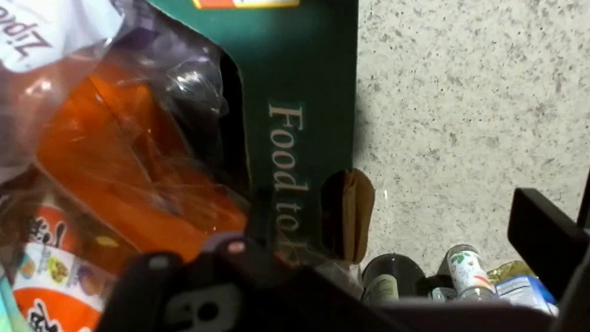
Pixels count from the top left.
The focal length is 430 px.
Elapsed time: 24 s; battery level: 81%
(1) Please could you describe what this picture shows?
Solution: A close view from a gripper shows a dark green item with pale lettering beside orange and clear plastic packaging, with a speckled surface and a few containers to the right.
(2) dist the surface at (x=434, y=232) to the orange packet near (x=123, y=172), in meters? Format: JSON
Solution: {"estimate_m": 0.464}
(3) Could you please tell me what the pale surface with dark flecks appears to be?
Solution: A speckled worktop.
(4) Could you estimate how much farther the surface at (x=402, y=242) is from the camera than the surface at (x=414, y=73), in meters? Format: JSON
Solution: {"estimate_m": 0.112}
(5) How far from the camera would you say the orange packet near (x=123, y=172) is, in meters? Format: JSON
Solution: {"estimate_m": 0.246}
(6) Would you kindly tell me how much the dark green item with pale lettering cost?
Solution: Sorry, the photo can't tell me.
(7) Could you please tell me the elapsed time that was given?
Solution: The elapsed time given is 24 s.
